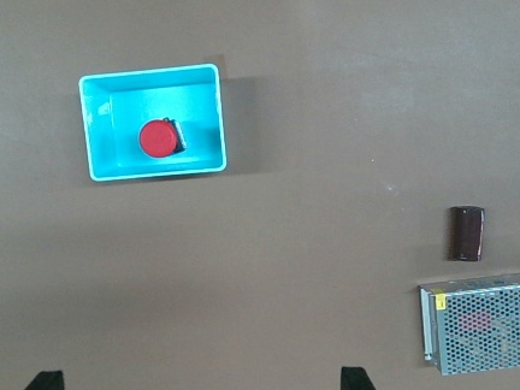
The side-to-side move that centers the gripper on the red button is 0.069 meters to the left.
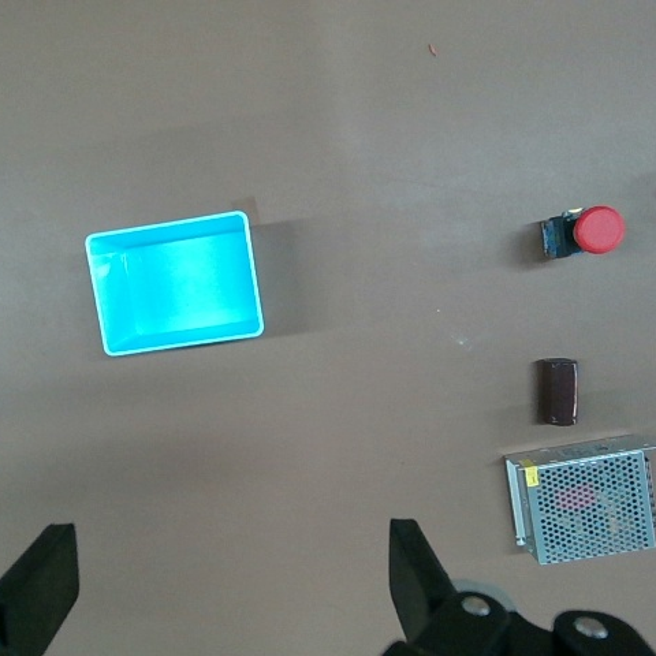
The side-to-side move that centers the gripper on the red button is 0.282 meters to the right.
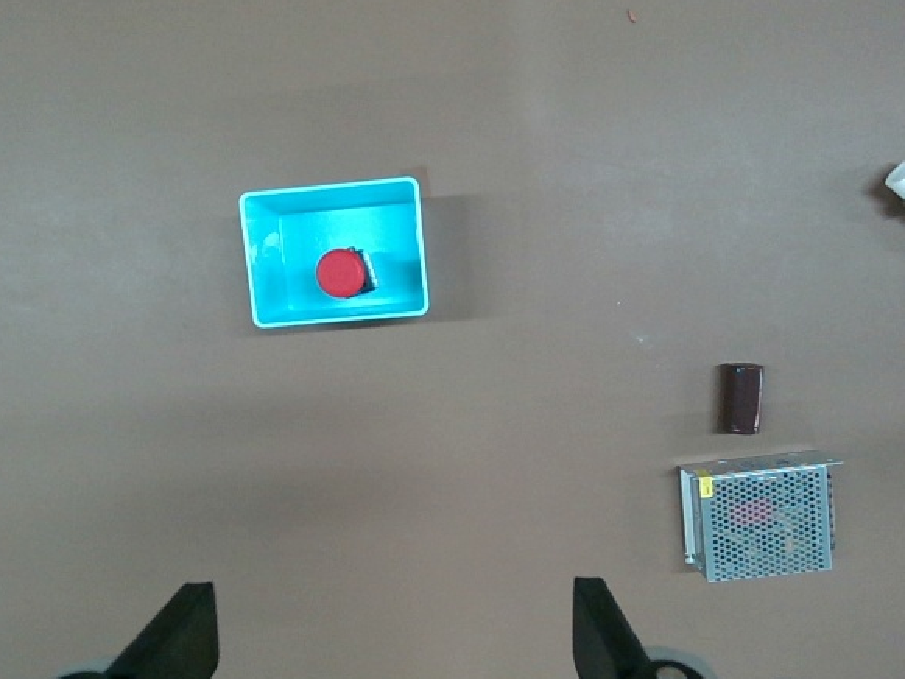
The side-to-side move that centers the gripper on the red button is 0.066 meters to the left.
